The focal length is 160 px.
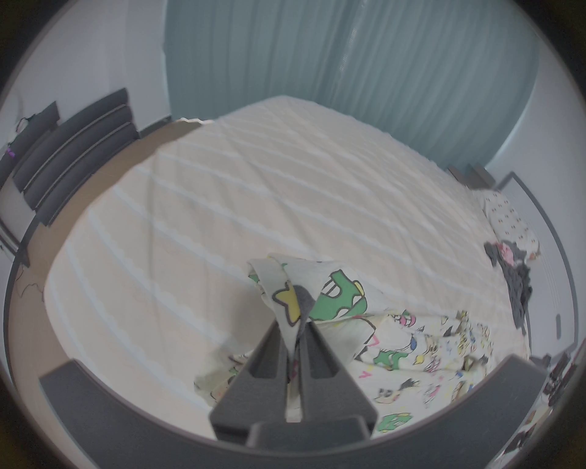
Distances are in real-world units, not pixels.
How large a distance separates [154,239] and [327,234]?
27.1 centimetres

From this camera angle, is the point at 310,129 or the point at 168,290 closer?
the point at 168,290

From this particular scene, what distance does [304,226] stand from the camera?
260 mm

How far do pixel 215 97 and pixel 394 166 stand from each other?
1.602 m

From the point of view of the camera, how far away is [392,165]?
520mm

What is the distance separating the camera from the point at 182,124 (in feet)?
4.166

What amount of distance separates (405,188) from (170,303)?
63.3cm

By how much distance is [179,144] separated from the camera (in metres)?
0.337

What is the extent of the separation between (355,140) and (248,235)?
0.623 meters

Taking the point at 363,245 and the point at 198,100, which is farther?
the point at 198,100

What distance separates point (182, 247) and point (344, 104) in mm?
1429

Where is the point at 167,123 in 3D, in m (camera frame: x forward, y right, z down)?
(1.238, -1.382, -1.236)

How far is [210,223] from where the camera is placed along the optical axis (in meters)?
0.225

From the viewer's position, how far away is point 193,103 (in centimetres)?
114.2

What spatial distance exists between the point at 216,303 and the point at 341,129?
2.633ft

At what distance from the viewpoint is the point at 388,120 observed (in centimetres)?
98.6

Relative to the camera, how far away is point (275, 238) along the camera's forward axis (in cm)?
23.4

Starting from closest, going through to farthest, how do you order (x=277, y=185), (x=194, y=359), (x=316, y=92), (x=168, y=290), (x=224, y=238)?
(x=194, y=359) → (x=168, y=290) → (x=224, y=238) → (x=277, y=185) → (x=316, y=92)

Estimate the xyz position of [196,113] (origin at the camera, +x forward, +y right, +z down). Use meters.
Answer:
(1.227, -0.984, -1.249)

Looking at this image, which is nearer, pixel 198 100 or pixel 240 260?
pixel 240 260

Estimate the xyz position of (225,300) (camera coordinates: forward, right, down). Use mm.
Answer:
(171, -79, 78)

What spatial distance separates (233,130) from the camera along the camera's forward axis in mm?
418

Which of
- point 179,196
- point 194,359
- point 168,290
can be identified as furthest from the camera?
point 179,196
